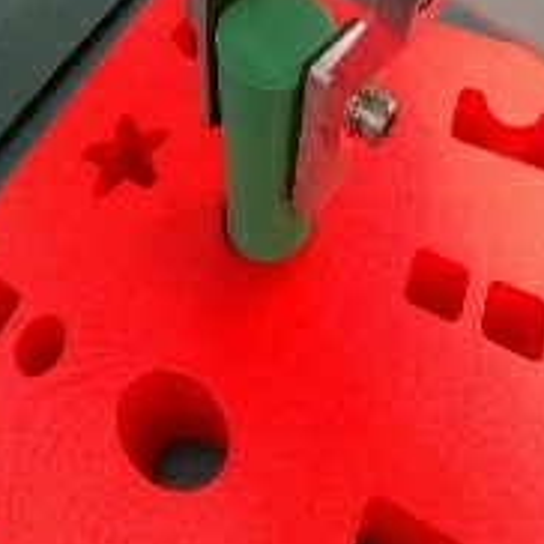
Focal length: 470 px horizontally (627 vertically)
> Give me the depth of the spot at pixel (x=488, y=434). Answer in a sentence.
The depth of the spot at pixel (x=488, y=434) is 13.9 centimeters.
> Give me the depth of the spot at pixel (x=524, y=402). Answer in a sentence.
The depth of the spot at pixel (x=524, y=402) is 14.3 centimeters.
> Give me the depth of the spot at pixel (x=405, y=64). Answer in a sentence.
The depth of the spot at pixel (x=405, y=64) is 21.1 centimeters.
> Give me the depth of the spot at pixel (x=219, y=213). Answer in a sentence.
The depth of the spot at pixel (x=219, y=213) is 17.8 centimeters.
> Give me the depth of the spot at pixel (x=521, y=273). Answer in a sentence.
The depth of the spot at pixel (x=521, y=273) is 16.2 centimeters.
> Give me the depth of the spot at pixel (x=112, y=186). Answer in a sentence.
The depth of the spot at pixel (x=112, y=186) is 20.9 centimeters.
